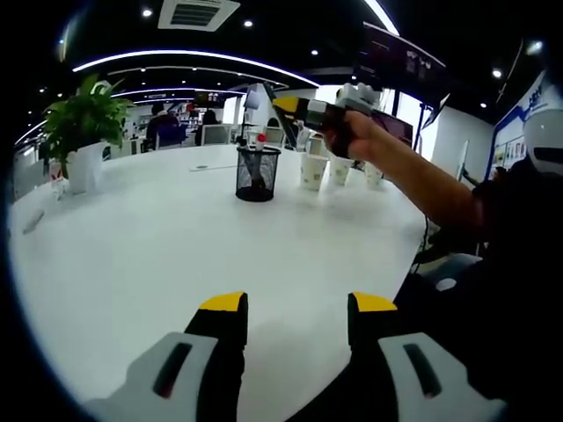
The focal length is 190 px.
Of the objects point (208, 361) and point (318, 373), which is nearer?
point (208, 361)

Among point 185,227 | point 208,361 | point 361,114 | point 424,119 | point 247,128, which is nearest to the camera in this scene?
point 208,361

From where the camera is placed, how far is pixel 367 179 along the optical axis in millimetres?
596

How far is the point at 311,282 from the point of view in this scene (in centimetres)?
19.0

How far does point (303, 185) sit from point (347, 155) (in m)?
0.17

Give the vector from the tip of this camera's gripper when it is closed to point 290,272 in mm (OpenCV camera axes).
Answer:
(-1, 14, 77)

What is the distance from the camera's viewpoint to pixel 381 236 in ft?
1.00

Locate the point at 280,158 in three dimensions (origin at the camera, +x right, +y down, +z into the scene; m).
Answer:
(-0.064, -0.262, 0.854)

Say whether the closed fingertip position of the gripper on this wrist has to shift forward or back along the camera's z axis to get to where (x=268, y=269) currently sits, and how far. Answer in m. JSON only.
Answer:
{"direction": "forward", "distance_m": 0.075}

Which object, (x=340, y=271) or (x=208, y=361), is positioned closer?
(x=208, y=361)

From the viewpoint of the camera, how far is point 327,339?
0.13 meters

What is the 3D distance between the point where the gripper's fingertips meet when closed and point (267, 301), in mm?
51

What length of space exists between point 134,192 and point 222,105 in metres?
3.42

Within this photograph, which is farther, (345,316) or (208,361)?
(345,316)

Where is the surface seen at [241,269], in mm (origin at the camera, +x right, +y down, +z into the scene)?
(-57, 60, 191)

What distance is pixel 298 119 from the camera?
1.068 ft

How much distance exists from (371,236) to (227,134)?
279.2cm

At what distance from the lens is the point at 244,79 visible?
4.87 m

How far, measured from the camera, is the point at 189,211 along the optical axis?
28.5 centimetres

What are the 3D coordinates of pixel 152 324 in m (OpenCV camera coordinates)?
(-0.119, 0.094, 0.102)

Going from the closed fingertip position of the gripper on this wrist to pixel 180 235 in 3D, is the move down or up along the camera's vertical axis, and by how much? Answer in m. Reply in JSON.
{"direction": "up", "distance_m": 0.021}

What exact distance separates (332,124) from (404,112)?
14.632 feet

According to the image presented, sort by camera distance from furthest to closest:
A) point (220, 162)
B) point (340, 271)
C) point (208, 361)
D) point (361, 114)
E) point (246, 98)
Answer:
1. point (246, 98)
2. point (220, 162)
3. point (361, 114)
4. point (340, 271)
5. point (208, 361)

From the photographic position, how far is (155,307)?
0.388 feet

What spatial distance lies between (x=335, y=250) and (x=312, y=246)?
33 millimetres

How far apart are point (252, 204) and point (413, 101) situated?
4.66 m

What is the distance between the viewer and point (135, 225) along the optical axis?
0.21 metres
